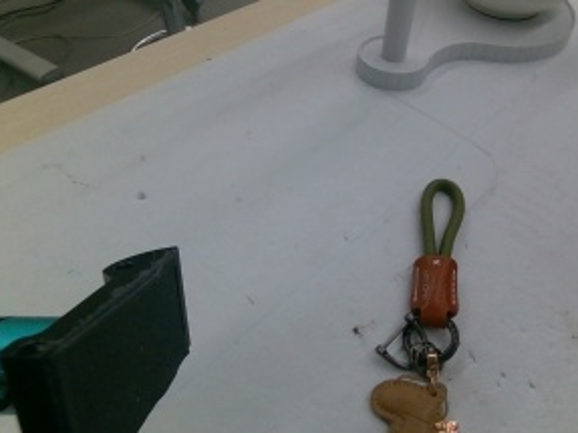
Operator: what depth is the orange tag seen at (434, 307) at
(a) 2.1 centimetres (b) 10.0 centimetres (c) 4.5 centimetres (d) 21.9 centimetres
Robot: d
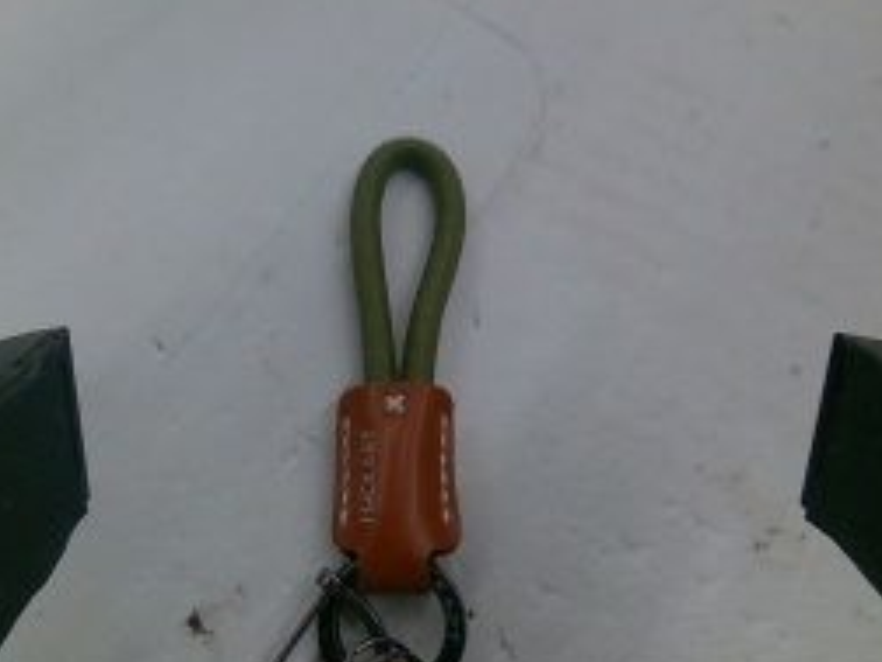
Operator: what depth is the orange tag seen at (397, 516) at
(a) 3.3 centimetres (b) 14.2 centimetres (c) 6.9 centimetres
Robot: b
